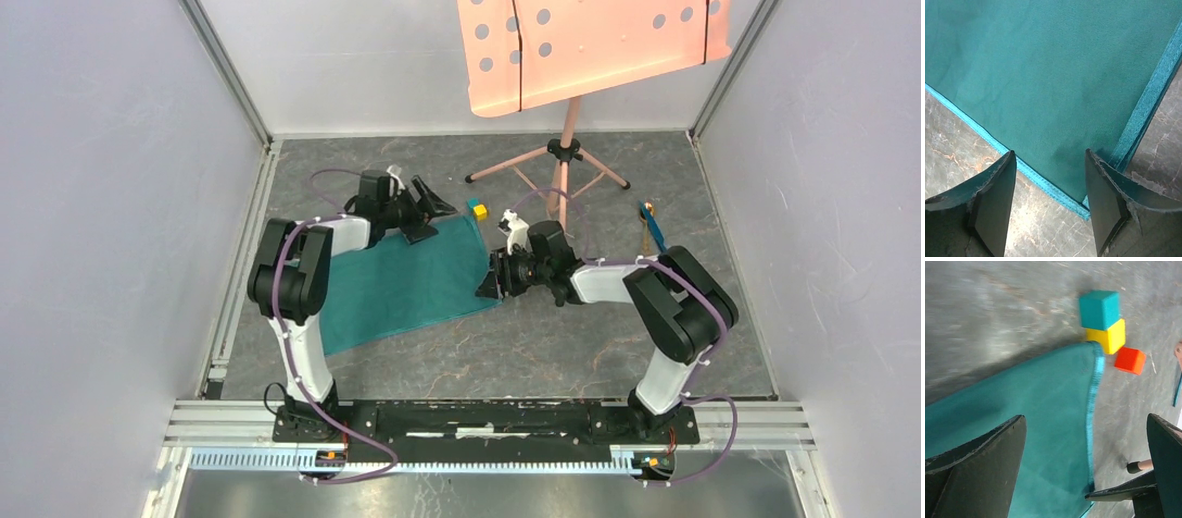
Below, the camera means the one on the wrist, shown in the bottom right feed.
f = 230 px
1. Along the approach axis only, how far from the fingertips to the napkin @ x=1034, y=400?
About 25mm
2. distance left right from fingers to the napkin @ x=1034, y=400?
38mm to the left
